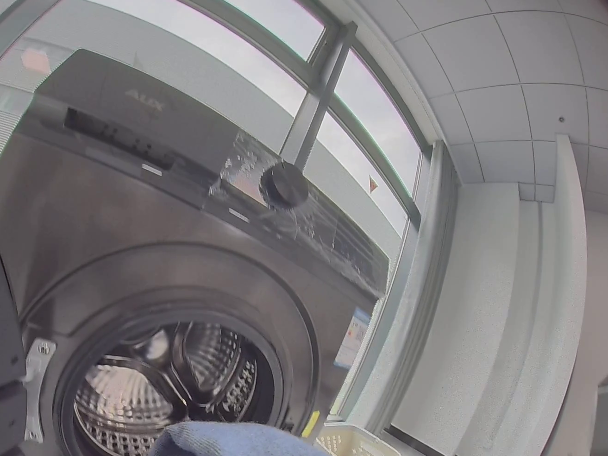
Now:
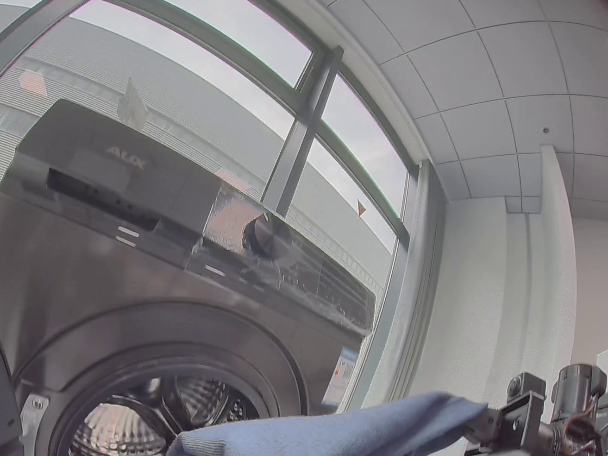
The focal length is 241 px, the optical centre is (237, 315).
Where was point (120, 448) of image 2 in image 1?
[127, 414]
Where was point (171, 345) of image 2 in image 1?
[185, 289]
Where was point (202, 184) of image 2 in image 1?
[219, 128]
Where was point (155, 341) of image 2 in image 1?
[169, 284]
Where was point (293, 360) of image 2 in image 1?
[307, 315]
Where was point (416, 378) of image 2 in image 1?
[422, 358]
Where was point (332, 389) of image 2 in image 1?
[344, 350]
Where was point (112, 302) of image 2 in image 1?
[126, 241]
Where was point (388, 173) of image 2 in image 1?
[400, 151]
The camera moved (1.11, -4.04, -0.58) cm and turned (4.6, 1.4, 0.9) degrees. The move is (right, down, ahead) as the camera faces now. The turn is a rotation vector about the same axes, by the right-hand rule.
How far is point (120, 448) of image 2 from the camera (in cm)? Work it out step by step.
In image 1: (127, 414)
Lens distortion: too large to triangulate
Depth by eye ~ 51.6 cm
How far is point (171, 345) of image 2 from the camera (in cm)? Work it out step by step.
In image 1: (185, 289)
Lens distortion: small
With the camera's turn undone = (185, 289) rotated by (-4.6, -1.4, -0.9) degrees = (179, 309)
Disparity in y = 309 - 345 = -36 px
Pixels from centre = 309 - 315 = -6 px
Depth = (focal length * move down - pixels from centre * move ahead) / disparity = (241 * (-4.04) - (-6) * (-0.58)) / (-36) = (-973.64 - 3.48) / (-36) = -977.12 / (-36) = 27.1 cm
